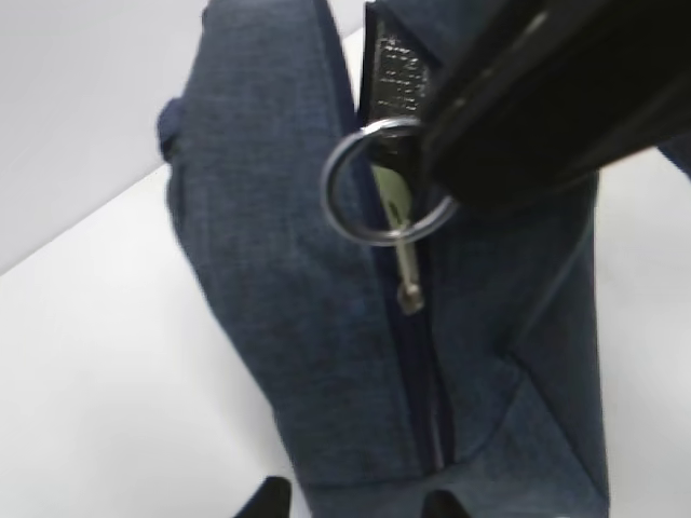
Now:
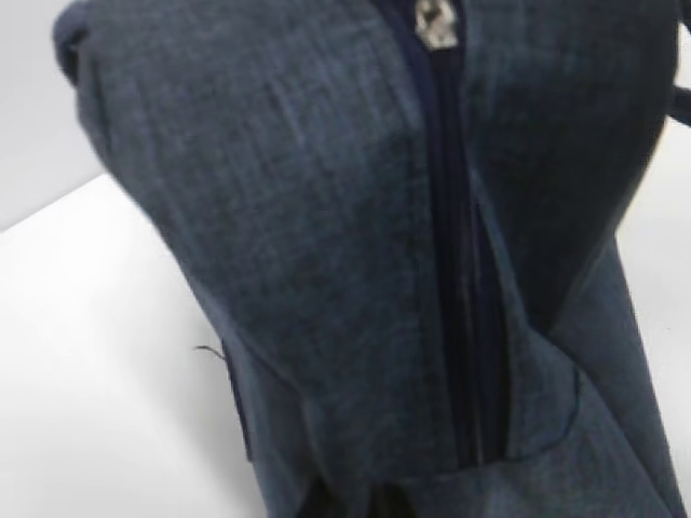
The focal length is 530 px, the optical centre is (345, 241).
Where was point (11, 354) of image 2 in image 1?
[106, 321]
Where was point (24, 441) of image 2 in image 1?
[125, 391]
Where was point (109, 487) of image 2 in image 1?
[196, 425]
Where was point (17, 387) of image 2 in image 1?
[114, 348]
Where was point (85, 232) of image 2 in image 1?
[156, 215]
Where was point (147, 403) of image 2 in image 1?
[221, 359]
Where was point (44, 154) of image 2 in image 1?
[116, 147]
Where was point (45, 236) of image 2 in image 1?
[122, 220]
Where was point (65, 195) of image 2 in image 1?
[135, 182]
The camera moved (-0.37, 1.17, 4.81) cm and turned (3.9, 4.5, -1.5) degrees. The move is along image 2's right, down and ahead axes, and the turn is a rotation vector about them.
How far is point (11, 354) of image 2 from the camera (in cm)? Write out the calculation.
Match in image 1: (106, 321)
Lens distortion: small
Without the rotation = (106, 321) rotated by (-3.9, -4.5, 1.5) degrees = (48, 355)
Disparity in x = 48 - 11 = 37 px
Pixels from centre = 48 - 345 = -297 px
Depth = (focal length · move right - pixels from centre · move ahead) / disparity = (530 · (-0.37) - (-297) · 4.81) / 37 = (-196.1 - (-1428.57)) / 37 = 1232.47 / 37 = 33.3 cm
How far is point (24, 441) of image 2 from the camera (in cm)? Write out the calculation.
Match in image 1: (125, 391)
Lens distortion: small
Without the rotation = (125, 391) rotated by (-3.9, -4.5, 1.5) degrees = (64, 431)
Disparity in x = 64 - 24 = 40 px
Pixels from centre = 64 - 345 = -281 px
Depth = (focal length · move right - pixels from centre · move ahead) / disparity = (530 · (-0.37) - (-281) · 4.81) / 40 = (-196.1 - (-1351.61)) / 40 = 1155.51 / 40 = 28.9 cm
